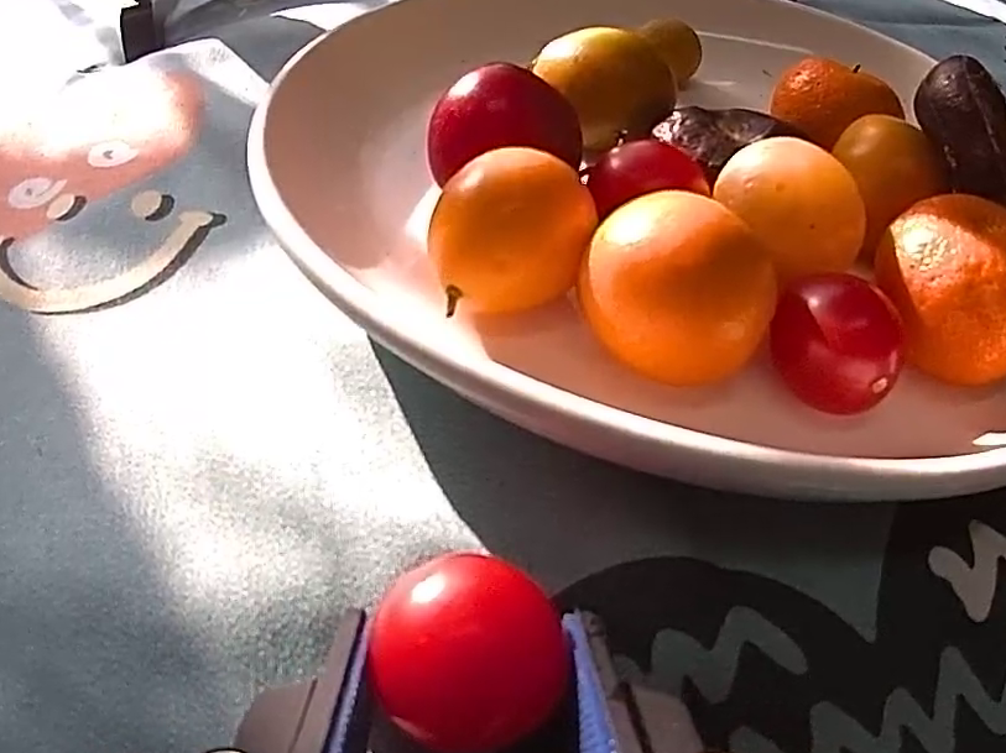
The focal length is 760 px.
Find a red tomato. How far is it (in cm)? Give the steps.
Position in the image: (468, 650)
Opposite edges: (370, 678), (561, 630)
Span in pixels = sqrt((561 - 370)^2 + (678 - 630)^2) = 197 px
Physical span ≈ 2.9 cm
Distance from the camera = focal length * physical span / span in pixels = 760 * 2.9 / 197 = 11.2 cm
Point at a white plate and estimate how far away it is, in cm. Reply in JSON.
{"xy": [368, 208], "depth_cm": 19.0}
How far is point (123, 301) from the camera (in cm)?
18.4
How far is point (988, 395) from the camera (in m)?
0.15
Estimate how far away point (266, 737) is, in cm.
8.9
